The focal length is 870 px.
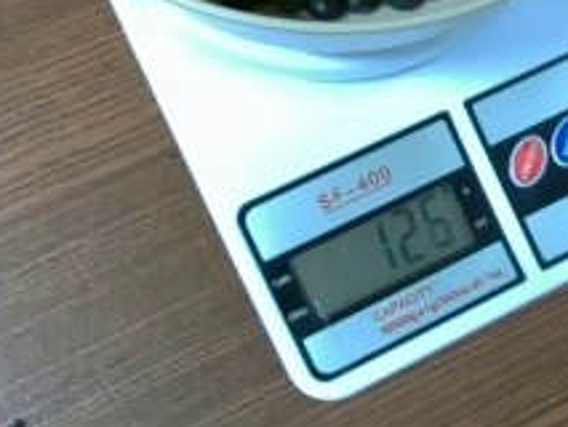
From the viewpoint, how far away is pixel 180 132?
10.13 inches

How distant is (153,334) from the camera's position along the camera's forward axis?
0.274 meters

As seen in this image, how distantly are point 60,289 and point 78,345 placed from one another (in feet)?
0.058

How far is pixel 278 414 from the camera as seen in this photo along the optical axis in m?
0.270

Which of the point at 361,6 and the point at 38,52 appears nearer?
the point at 361,6

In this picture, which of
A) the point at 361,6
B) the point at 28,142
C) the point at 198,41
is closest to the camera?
the point at 361,6

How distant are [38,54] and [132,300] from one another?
8.1cm

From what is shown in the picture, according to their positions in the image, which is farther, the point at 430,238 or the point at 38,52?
the point at 38,52

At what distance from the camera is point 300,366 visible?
10.03 inches

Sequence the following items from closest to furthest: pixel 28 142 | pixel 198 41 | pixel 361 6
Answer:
1. pixel 361 6
2. pixel 198 41
3. pixel 28 142

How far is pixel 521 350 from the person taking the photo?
26.6 centimetres

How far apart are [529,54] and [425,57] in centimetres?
3.2

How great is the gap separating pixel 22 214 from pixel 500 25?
0.507 feet

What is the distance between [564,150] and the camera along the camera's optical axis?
25.2 cm

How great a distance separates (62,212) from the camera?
0.917 ft

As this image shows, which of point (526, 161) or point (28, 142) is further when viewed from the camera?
point (28, 142)

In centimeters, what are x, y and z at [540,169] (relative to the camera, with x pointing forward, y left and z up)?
(25.3, -7.7, 1.3)

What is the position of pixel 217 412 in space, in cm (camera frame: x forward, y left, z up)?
(27.1, 1.8, -5.9)

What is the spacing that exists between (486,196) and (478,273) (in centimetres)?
2.3

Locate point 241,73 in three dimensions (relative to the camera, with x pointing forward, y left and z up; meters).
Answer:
(0.256, 0.011, 0.041)

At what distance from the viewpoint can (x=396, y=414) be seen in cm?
26.7

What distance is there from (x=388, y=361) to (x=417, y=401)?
0.075 ft

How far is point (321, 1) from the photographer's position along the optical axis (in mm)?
235
